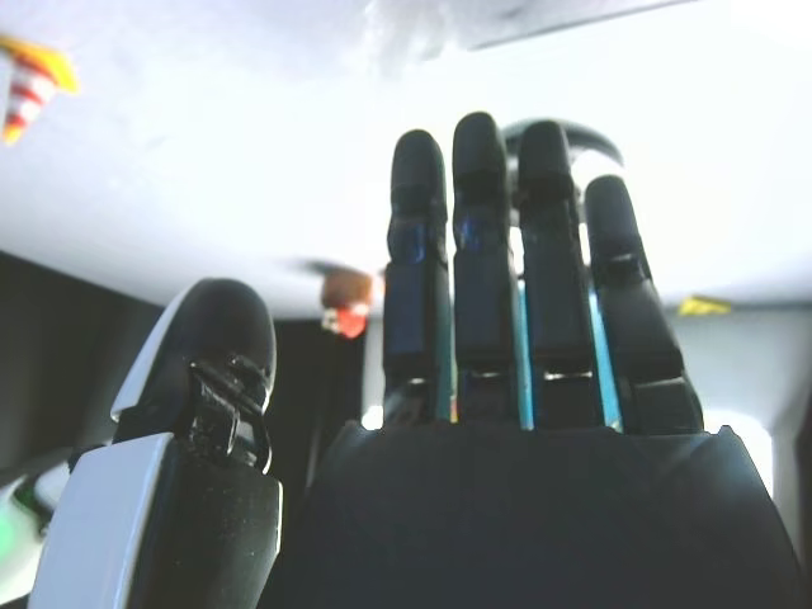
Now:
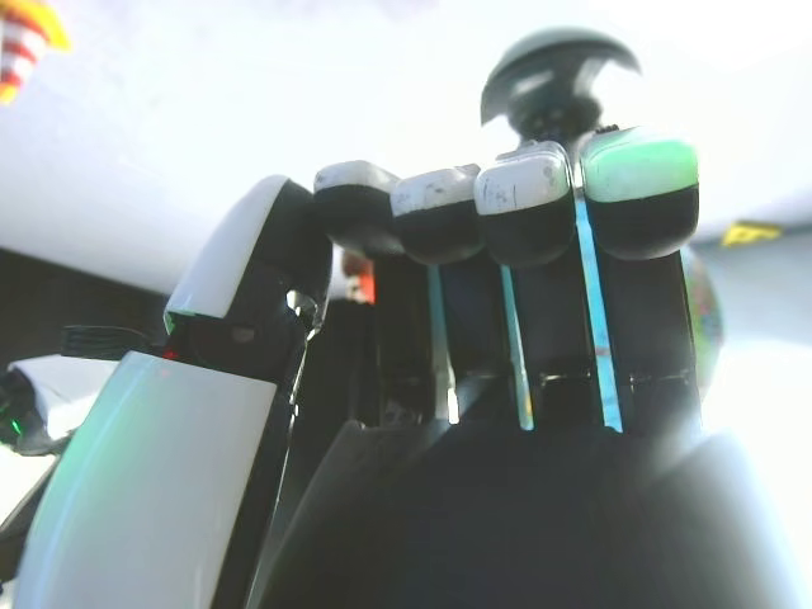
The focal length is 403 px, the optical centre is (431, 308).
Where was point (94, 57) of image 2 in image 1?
[99, 99]
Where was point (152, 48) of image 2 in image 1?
[159, 99]
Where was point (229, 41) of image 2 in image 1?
[235, 103]
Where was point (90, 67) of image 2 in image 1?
[94, 107]
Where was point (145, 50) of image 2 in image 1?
[151, 100]
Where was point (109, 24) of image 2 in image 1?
[119, 75]
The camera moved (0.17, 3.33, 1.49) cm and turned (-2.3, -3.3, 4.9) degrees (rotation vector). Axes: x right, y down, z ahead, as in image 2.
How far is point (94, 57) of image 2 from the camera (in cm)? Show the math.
In image 1: (99, 99)
Lens distortion: too large to triangulate
Depth ≈ 25.2 cm
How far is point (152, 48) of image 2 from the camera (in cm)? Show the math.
In image 1: (159, 99)
Lens distortion: too large to triangulate
Depth ≈ 24.6 cm
